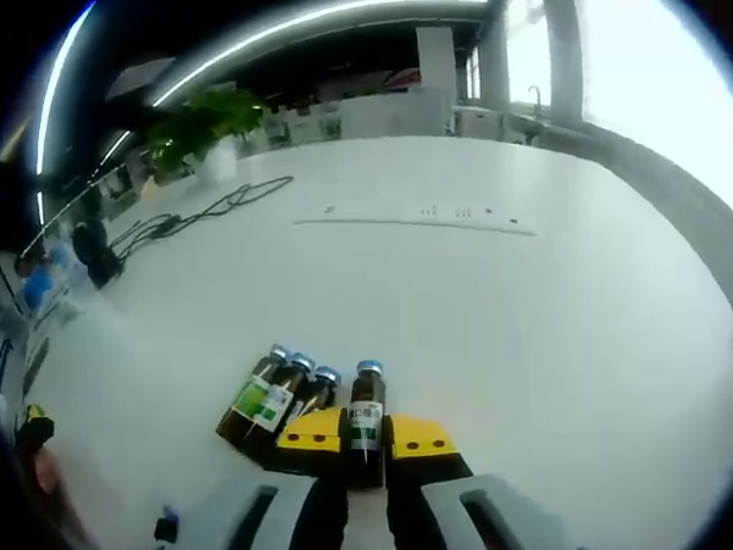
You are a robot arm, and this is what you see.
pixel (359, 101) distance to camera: 37.5 inches
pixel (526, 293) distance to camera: 7.0 inches
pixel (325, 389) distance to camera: 5.0 inches
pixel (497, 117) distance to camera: 74.3 inches
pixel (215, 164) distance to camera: 23.9 inches
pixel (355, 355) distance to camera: 6.2 inches
